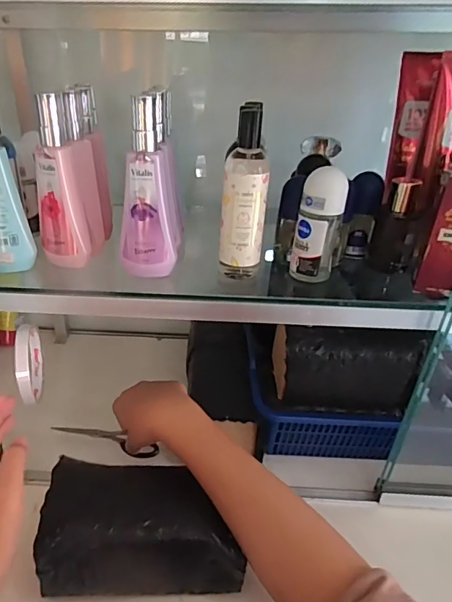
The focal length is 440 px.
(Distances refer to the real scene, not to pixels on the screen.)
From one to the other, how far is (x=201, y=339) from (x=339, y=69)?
46.5 centimetres

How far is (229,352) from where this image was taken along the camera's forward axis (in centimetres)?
59.1

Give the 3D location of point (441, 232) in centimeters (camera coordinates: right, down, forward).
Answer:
(18.5, -5.7, 41.2)

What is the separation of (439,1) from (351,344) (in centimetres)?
29.6

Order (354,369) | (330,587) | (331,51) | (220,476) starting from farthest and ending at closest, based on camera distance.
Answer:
(331,51) → (354,369) → (220,476) → (330,587)

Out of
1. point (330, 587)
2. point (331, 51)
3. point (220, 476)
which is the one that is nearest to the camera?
point (330, 587)

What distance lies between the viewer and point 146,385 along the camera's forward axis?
48.9 centimetres

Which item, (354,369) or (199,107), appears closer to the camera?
(354,369)

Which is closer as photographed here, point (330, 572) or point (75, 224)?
point (330, 572)

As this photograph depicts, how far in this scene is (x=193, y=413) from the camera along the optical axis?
0.432 metres

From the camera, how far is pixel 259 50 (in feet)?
2.411

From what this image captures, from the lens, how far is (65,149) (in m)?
0.403

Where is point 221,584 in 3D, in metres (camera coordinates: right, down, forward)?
(-0.004, 0.263, 0.393)

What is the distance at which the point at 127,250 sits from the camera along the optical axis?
431mm

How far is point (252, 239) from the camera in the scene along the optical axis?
42.5cm

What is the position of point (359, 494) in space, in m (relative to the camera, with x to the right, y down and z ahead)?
(0.157, 0.232, 0.530)

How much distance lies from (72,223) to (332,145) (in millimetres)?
291

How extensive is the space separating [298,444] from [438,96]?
397 millimetres

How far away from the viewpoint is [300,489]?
56.8 cm

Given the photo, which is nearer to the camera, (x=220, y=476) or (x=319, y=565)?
(x=319, y=565)

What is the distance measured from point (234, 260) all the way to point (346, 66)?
1.499 feet

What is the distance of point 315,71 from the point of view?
2.400ft

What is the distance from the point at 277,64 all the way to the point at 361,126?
164 millimetres
